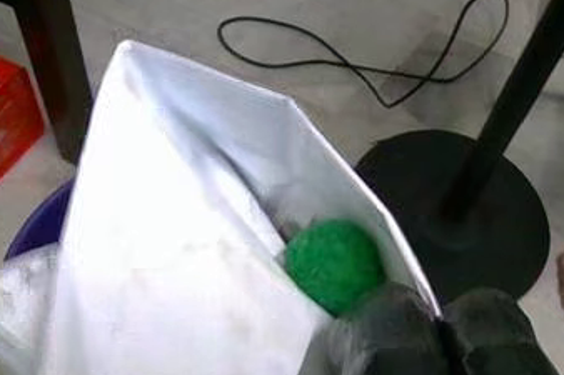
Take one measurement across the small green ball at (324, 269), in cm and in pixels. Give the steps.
True span ≈ 1.5 cm
Endpoints: (300, 290), (368, 234)
Span in the image = √((368 − 300)² + (290 − 234)²) = 88 px
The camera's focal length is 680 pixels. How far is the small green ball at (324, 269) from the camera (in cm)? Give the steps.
Distance from the camera = focal length × true span ÷ span in the image = 680 × 1.5 ÷ 88 = 11.6 cm
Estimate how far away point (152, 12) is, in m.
0.989
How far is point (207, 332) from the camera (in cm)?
10.5
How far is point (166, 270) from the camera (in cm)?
10.3
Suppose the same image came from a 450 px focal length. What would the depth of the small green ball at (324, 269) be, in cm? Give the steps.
Distance from the camera = focal length × true span ÷ span in the image = 450 × 1.5 ÷ 88 = 7.7 cm
